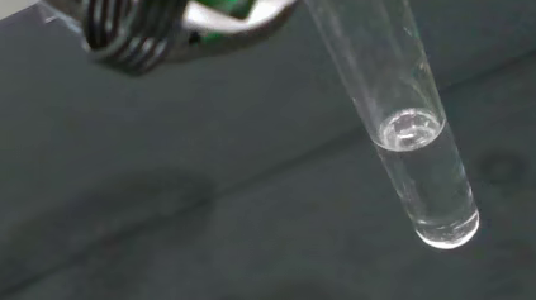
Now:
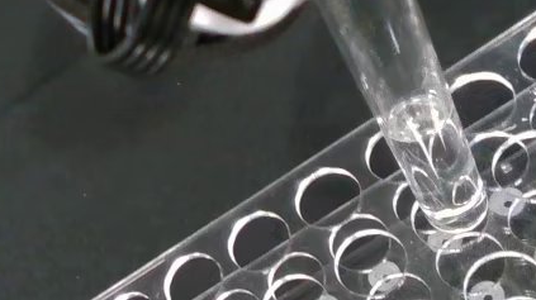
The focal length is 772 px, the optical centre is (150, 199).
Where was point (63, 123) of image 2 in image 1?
out of view
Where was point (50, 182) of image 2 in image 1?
out of view
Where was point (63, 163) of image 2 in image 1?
out of view
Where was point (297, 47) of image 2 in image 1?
out of view
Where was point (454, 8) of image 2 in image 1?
out of view
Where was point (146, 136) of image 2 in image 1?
out of view
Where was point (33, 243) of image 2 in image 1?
out of view
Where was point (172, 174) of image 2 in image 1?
out of view
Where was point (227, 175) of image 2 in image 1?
out of view
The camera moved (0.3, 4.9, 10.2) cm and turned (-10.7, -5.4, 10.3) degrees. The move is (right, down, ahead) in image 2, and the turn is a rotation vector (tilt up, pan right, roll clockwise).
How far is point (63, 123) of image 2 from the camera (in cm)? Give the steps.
In image 1: out of view, so can't triangulate
Depth by eye ≈ 39.5 cm
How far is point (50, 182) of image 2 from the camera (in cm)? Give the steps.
In image 1: out of view, so can't triangulate
Depth by eye ≈ 38.1 cm
